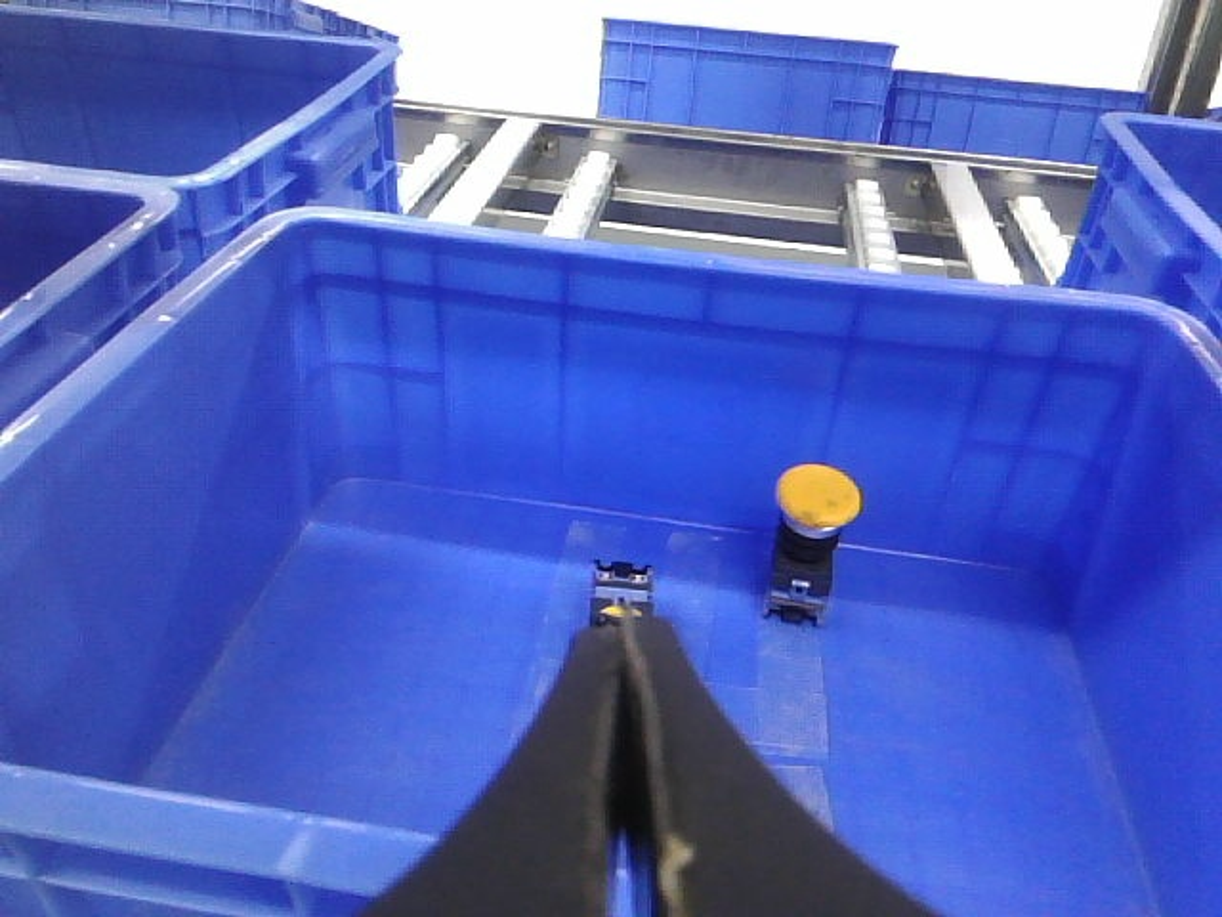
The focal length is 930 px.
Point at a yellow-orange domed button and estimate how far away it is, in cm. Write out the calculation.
Position in the image: (816, 495)
Opposite edges: (778, 496), (860, 496)
Apparent size = 860 − 778 = 82 px
Actual size ≈ 3.6 cm
Depth = focal length × actual size / apparent size = 930 × 3.6 / 82 = 40.8 cm
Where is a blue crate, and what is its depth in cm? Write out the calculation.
Position in the image: (673, 75)
Opposite edges: (601, 67), (884, 93)
Apparent size = √((884 − 601)² + (93 − 67)²) = 284 px
Actual size ≈ 34.4 cm
Depth = focal length × actual size / apparent size = 930 × 34.4 / 284 = 112.6 cm
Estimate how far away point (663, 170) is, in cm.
100.3
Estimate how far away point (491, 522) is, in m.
0.50
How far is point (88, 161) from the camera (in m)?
0.79
